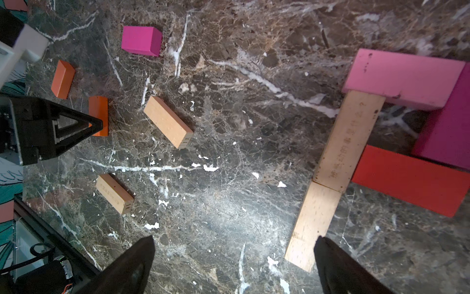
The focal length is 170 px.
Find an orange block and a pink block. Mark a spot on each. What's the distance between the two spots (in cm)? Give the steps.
Orange block: pixel (64, 75), depth ≈ 30.6 cm
Pink block: pixel (415, 81), depth ≈ 11.5 cm
Difference across the image ≈ 44.8 cm
Depth difference = 30.6 − 11.5 = 19.1 cm
Distance = √(difference across the image² + depth difference²) = √(44.8² + 19.1²) = 48.7 cm
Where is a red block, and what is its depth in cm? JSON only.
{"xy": [426, 184], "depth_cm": 11.4}
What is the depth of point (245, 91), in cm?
18.0
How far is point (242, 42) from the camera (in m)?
0.179
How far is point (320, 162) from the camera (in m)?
0.142
